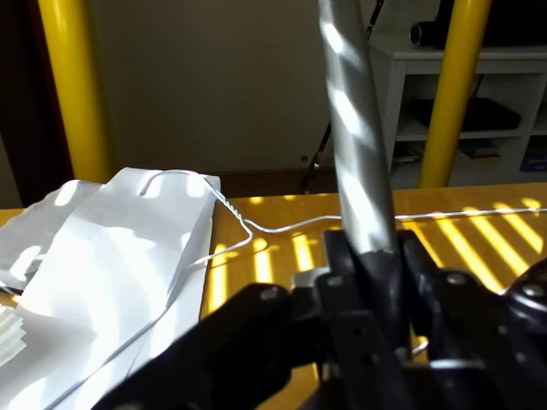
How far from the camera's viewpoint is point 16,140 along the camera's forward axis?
3.585 ft

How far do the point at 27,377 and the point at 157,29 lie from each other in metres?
1.710

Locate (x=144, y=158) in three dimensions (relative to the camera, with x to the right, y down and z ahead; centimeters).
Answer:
(-56.3, -20.3, 203.8)

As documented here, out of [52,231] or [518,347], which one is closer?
[518,347]

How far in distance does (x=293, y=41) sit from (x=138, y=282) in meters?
1.681

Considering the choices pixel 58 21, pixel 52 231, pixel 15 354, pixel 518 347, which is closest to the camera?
pixel 518 347

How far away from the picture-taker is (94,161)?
711 mm

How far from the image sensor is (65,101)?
2.174ft

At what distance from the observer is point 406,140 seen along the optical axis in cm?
178.7

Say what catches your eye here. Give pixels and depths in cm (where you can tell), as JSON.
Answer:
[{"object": "rod-shaped handle", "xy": [358, 132], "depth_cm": 15.6}, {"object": "bent wire", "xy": [298, 226]}]

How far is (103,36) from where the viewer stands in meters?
1.736

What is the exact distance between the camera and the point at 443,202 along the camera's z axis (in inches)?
14.75

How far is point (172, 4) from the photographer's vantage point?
1.692 metres

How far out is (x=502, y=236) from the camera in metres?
0.331

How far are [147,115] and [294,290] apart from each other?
6.265ft

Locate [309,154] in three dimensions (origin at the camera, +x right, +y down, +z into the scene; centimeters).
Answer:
(16.4, -22.7, 208.7)

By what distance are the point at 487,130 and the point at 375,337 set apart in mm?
1826
